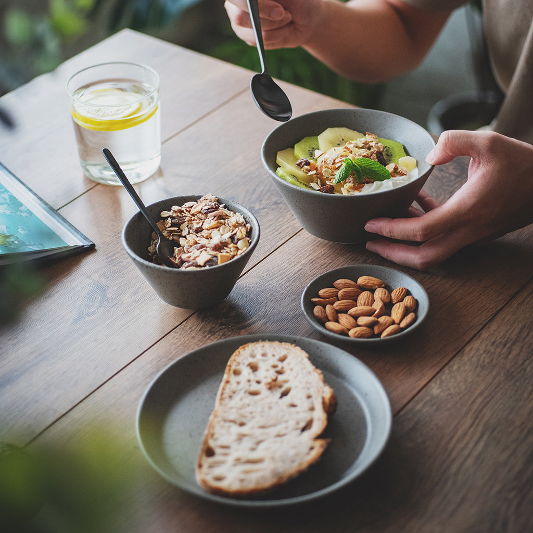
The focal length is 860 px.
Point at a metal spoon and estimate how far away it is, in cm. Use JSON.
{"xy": [162, 241], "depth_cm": 74.8}
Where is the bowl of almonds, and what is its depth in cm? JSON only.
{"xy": [365, 304], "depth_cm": 73.8}
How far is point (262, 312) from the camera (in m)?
0.754
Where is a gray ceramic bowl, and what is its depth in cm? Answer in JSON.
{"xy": [341, 206], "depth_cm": 77.6}
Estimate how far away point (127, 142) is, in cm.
88.4
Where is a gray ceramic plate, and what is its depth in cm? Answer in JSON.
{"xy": [194, 405], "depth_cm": 66.3}
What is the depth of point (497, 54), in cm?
111.4
